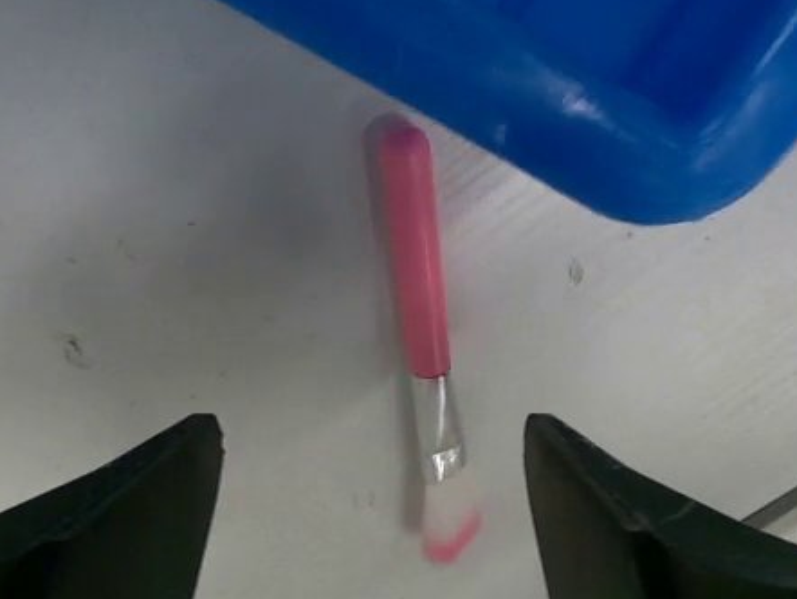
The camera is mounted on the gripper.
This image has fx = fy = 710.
The blue tray at x=639, y=53: nearer than 19 cm to the end effector's fingertips?
Answer: Yes
If the gripper were to line up with the pink brush at x=451, y=522, would it shift left or right?
Answer: right
how far do the fingers have to go forward to get to the pink brush at x=451, y=522
I need it in cm. Number only.
Answer: 0.7
